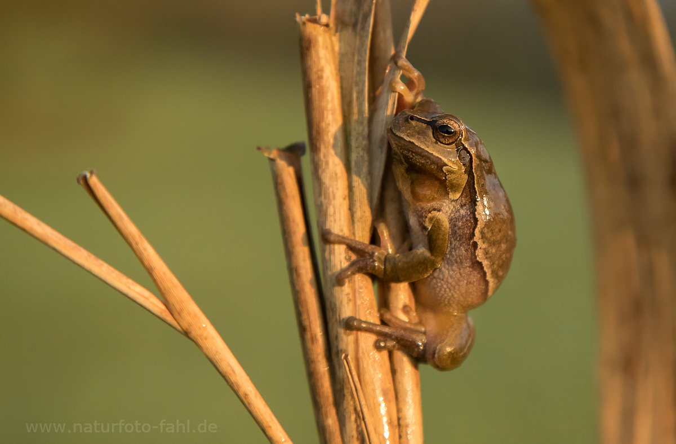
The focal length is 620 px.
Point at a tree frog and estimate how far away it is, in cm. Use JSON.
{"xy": [439, 237], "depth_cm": 9.9}
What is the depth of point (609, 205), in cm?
10.6
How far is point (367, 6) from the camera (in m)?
0.083
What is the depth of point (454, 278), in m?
0.102
